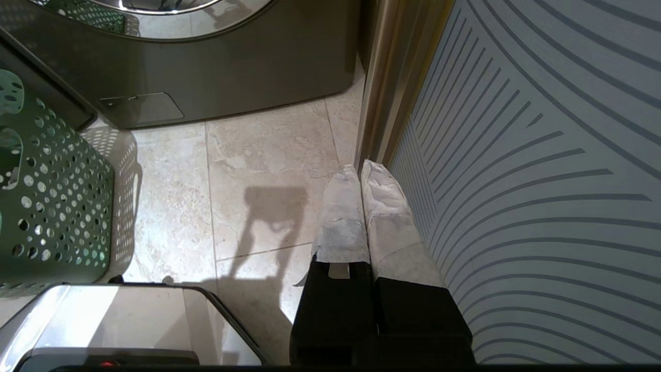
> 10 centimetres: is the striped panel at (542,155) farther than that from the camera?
yes
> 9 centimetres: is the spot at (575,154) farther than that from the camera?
yes
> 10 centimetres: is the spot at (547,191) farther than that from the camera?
yes
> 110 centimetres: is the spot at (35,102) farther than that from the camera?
no
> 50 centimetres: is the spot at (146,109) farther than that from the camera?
yes
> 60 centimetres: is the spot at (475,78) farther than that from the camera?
no
